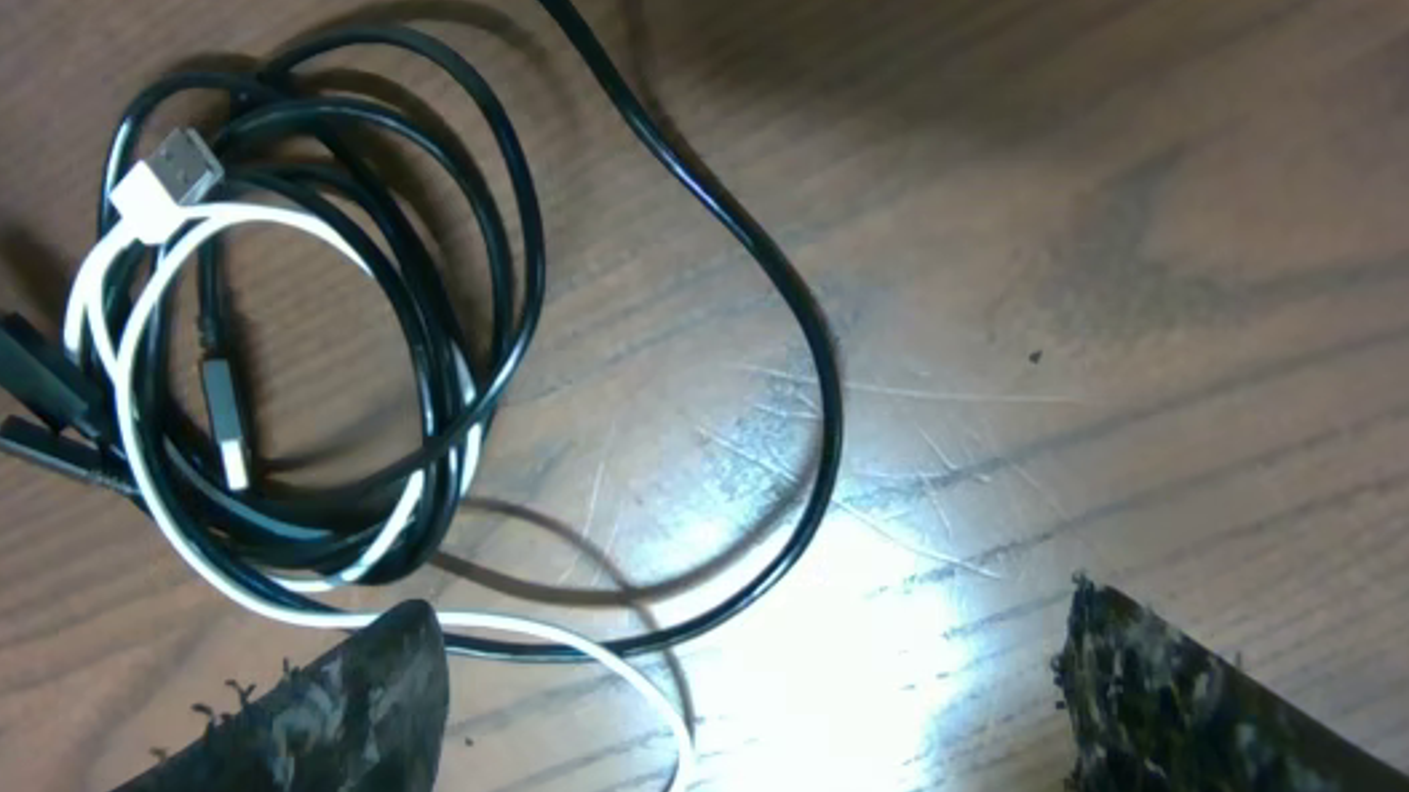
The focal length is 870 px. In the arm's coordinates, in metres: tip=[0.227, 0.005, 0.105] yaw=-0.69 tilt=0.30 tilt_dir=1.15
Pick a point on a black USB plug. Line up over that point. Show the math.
Black USB plug: pixel (9, 351)
Going straight down, the gripper lands at: (777, 455)
Gap right in the picture: about -0.178 m
Gap up in the picture: about 0.026 m
Picture right, in the arm's axes = (cos(yaw), sin(yaw)) = (cos(-0.69), sin(-0.69)) = (0.771, -0.637)
Picture up, in the arm's axes = (-sin(yaw), cos(yaw)) = (0.637, 0.771)
Move = gap right * picture right + gap up * picture up = -0.178 * (0.771, -0.637) + 0.026 * (0.637, 0.771) = (-0.121, 0.133) m
New position = tip + move = (0.227, 0.005) + (-0.121, 0.133) = (0.106, 0.138) m
Distance to move = sqrt((-0.121)^2 + 0.133^2) = 0.180 m
Already lined up (within 0.02 m)? 0.180 >= 0.02, so no
